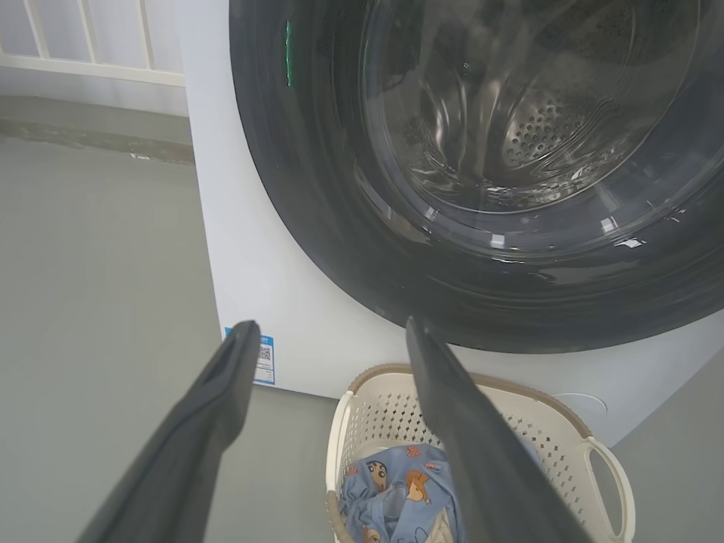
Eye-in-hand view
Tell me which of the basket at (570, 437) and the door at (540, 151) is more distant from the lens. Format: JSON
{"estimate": "basket"}
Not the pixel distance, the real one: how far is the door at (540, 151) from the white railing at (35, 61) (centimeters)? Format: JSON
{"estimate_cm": 138.7}
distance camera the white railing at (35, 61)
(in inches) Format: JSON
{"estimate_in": 39.1}
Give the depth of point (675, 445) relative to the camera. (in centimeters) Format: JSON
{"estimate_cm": 58.6}
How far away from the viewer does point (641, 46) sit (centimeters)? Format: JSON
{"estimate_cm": 28.0}
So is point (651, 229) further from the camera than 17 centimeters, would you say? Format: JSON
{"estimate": true}
